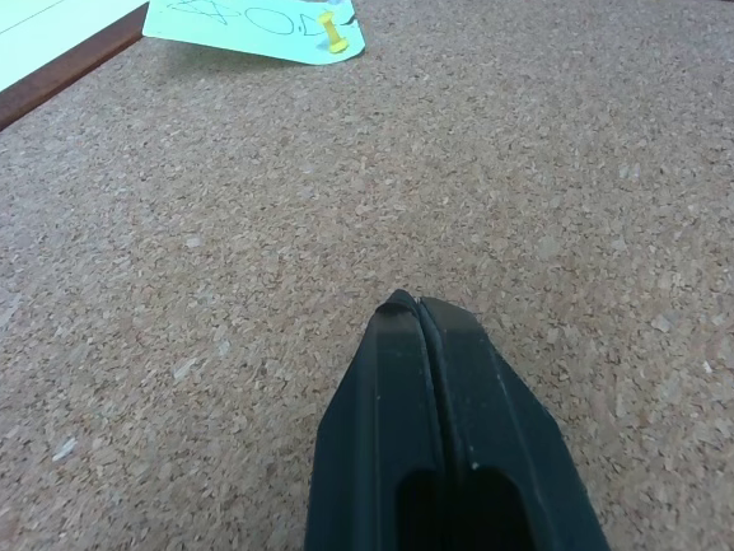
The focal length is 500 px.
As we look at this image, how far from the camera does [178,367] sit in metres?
0.107

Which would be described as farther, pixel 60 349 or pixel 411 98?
pixel 411 98

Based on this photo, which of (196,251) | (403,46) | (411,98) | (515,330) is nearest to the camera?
(515,330)

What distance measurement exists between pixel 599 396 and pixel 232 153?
11.8 cm

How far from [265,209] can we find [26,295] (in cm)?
6.2

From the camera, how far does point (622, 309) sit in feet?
0.349

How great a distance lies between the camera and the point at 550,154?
0.453ft

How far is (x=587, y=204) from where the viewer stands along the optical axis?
126 mm

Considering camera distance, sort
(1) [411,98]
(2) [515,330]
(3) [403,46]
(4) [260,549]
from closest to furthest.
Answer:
(4) [260,549], (2) [515,330], (1) [411,98], (3) [403,46]

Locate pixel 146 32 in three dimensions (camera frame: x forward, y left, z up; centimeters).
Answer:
(17.0, 7.5, 8.3)

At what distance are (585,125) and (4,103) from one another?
0.643ft

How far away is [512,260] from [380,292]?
0.032 metres

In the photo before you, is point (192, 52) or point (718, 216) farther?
point (192, 52)

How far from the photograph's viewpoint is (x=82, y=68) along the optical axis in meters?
0.190

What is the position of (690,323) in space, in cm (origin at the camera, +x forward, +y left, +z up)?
(10.3, -6.7, -1.0)

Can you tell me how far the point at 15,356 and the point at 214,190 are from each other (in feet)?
0.203

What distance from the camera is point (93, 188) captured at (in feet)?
0.479

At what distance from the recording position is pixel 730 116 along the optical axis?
0.465 ft

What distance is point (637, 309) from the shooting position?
4.17 inches

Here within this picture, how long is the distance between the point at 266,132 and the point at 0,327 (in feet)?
0.285

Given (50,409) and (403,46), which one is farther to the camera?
(403,46)

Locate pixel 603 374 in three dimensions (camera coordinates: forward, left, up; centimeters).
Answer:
(9.8, -4.7, -2.0)

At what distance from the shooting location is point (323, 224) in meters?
0.129
